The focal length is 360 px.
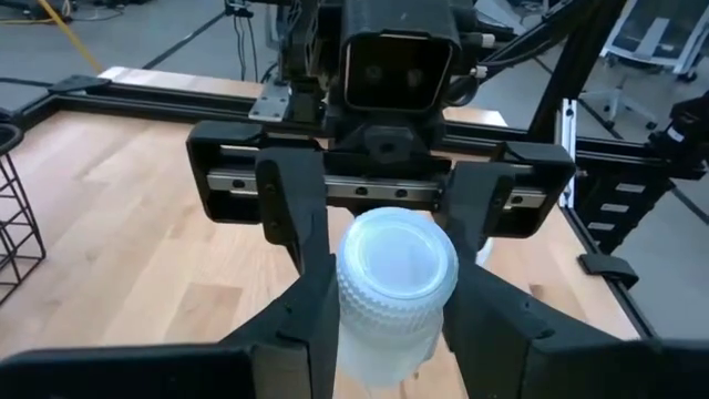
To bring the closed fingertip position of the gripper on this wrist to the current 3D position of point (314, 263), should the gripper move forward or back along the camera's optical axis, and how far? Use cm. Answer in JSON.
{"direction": "forward", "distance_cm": 2.2}

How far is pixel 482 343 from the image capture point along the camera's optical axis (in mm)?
76

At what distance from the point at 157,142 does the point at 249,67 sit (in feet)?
2.221

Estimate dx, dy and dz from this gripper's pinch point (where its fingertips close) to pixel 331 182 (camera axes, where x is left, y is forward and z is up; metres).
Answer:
(0.022, 0.063, 0.029)

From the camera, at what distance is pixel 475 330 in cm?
7.9

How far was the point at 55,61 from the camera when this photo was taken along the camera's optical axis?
104.14 inches

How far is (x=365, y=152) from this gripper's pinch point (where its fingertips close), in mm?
77

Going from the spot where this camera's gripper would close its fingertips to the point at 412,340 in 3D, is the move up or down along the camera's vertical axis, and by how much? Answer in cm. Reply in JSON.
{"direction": "down", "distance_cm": 1.9}

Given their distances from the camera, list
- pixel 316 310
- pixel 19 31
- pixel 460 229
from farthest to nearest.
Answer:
pixel 19 31 → pixel 460 229 → pixel 316 310

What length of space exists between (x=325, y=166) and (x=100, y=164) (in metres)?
0.411

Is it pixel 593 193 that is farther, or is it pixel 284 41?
pixel 593 193

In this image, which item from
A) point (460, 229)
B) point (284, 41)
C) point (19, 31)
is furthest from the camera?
point (19, 31)

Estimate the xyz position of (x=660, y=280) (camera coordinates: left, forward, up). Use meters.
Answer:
(-1.333, 1.559, -0.342)

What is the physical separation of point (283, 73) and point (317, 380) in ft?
1.683

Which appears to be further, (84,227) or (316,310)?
(84,227)

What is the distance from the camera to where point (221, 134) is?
0.159 m

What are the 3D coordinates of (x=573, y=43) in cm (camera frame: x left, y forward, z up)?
(-28.5, 46.9, 21.0)

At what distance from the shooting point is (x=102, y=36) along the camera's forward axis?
3.140 m

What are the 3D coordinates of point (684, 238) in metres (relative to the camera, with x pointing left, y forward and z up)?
(-1.665, 1.810, -0.182)

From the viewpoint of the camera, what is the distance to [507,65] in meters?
0.486

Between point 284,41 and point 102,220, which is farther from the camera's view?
point 284,41

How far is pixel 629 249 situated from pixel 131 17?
4.602 metres

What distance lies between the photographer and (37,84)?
2323 mm

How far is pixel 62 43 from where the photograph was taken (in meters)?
2.910

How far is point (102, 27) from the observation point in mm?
3314

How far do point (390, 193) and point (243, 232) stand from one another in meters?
0.251

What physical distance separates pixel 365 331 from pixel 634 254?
6.764 ft
